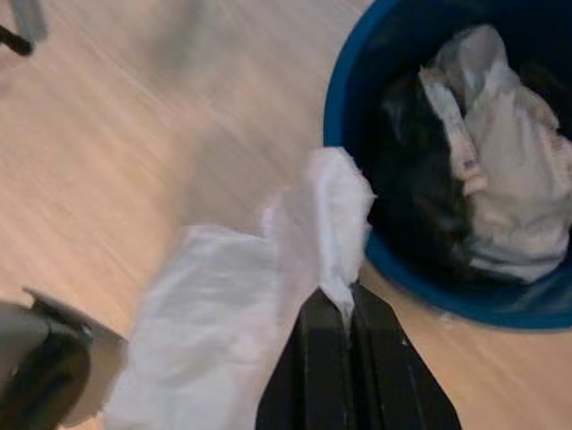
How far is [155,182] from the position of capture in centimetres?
66.3

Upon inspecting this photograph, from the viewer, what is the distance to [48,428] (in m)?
0.355

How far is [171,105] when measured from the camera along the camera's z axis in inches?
26.48

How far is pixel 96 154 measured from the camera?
68.0 centimetres

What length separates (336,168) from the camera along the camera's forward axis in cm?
12.2

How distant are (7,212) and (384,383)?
0.736 m

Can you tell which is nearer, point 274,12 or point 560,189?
point 560,189

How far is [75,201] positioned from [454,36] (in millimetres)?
510

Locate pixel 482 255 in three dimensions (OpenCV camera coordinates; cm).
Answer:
(16.5, 3.4, 41.4)

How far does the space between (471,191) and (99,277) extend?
1.591 ft

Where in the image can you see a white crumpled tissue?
(231, 343)

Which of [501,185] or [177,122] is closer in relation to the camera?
[501,185]

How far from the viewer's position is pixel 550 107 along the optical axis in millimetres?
465

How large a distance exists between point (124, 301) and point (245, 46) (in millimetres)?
370

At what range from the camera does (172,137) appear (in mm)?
667

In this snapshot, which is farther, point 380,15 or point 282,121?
point 282,121

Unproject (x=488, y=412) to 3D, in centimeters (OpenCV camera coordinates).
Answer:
(23.4, 22.7, 55.9)

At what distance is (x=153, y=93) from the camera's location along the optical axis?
2.225ft
